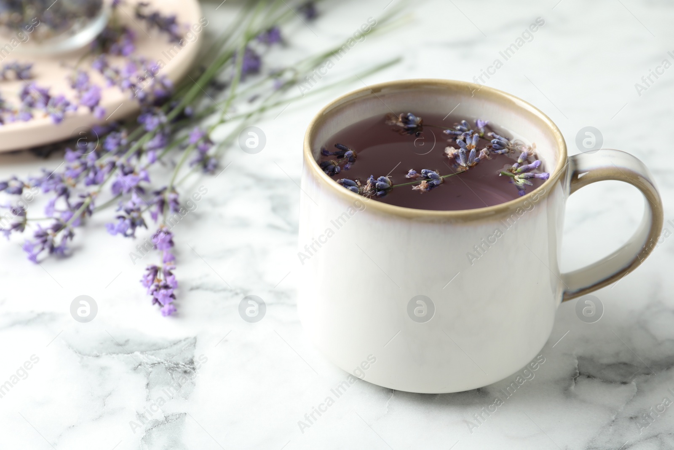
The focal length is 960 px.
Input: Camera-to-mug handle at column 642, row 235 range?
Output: 33.8cm
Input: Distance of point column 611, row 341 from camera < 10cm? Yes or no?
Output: no
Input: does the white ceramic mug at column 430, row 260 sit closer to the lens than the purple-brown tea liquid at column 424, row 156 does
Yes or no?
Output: yes
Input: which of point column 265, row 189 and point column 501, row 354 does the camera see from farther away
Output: point column 265, row 189
